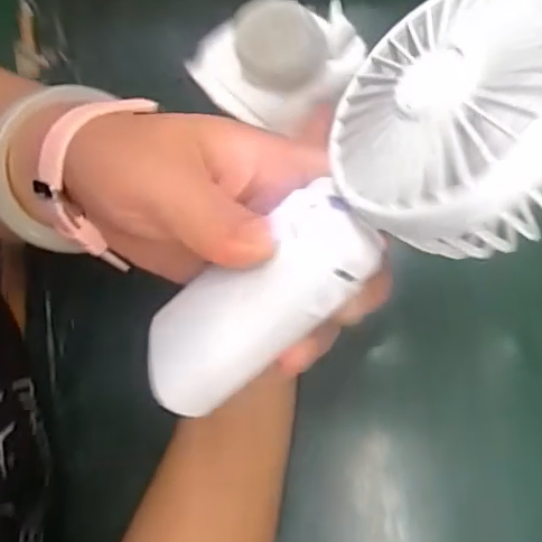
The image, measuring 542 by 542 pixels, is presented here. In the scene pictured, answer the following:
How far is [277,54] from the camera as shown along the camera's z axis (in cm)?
30.7

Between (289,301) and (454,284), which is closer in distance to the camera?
(289,301)

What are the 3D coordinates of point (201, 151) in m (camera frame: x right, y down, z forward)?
(-0.023, -0.042, 0.223)

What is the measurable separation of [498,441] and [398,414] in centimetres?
7.2

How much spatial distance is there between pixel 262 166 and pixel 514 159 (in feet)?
0.321

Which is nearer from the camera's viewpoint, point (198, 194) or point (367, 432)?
point (198, 194)

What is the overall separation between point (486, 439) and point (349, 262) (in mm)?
280

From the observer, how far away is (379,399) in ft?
1.499

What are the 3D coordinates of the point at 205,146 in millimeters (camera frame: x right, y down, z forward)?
(-22, -44, 224)

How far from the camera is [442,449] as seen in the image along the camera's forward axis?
0.434 meters

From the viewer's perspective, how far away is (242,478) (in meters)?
0.367

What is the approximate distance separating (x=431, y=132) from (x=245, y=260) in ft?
0.247

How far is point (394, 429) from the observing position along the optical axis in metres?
0.449

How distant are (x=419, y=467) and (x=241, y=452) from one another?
139 millimetres

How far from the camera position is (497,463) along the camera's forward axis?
416 millimetres

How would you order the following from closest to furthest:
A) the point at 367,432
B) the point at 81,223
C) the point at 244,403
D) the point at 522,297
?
1. the point at 81,223
2. the point at 244,403
3. the point at 522,297
4. the point at 367,432

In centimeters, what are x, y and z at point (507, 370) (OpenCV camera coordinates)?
(16.4, 6.8, 42.1)

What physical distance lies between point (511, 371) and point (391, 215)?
0.289 m

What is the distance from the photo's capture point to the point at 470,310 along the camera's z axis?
0.431 m

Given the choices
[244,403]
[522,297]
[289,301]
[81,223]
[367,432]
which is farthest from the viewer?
[367,432]

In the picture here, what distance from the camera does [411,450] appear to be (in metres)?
0.442

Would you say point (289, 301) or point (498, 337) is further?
point (498, 337)

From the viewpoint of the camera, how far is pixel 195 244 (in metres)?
0.216
